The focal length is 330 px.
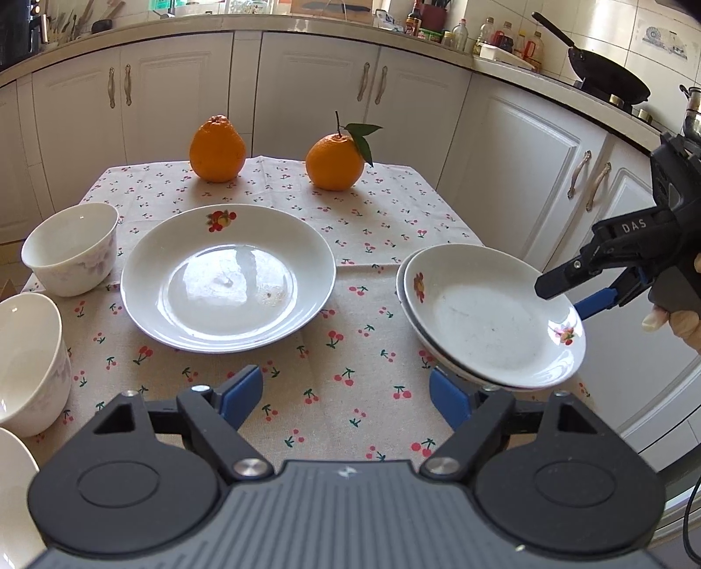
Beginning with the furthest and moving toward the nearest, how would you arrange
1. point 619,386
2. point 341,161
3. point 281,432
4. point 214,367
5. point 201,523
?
1. point 619,386
2. point 341,161
3. point 214,367
4. point 281,432
5. point 201,523

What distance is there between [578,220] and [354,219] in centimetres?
66.3

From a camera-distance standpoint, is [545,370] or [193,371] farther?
[545,370]

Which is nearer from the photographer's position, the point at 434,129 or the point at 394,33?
the point at 394,33

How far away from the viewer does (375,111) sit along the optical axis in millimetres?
1020

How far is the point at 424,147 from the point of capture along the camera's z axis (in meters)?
1.162

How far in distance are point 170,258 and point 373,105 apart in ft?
3.262

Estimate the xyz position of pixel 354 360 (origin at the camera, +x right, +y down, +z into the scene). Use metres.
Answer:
(0.006, 0.050, 0.248)

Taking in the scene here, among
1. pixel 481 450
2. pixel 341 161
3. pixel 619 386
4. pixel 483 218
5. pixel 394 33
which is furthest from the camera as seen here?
pixel 483 218

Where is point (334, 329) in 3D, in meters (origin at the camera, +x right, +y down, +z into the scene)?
(-0.010, 0.028, 0.265)

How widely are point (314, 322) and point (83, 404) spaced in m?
0.199

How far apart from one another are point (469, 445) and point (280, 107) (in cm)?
111.3

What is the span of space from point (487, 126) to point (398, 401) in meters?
1.091

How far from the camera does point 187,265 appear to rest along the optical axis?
11.10 inches

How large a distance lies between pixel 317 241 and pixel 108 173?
41.1 cm

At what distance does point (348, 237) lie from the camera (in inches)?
14.64

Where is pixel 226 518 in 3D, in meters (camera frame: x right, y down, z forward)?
(-0.020, 0.037, 0.041)

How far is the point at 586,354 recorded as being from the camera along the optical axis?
0.682 m

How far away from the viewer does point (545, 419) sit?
74mm

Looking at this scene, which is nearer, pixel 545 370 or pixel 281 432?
pixel 281 432

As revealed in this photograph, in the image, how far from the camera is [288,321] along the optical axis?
0.824ft

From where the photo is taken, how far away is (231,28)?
66.8cm

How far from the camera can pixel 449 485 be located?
0.166 ft
